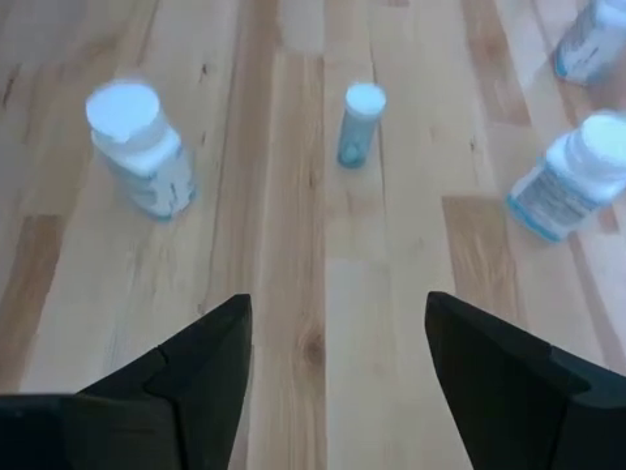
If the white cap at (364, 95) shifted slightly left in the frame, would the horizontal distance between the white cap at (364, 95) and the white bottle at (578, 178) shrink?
No.
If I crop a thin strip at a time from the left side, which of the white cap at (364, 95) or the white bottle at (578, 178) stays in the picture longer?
The white bottle.
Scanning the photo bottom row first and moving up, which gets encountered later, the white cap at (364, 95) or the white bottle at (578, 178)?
The white cap.
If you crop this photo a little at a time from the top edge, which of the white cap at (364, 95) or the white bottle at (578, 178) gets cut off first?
The white cap.
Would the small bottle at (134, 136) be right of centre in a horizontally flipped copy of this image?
Yes.
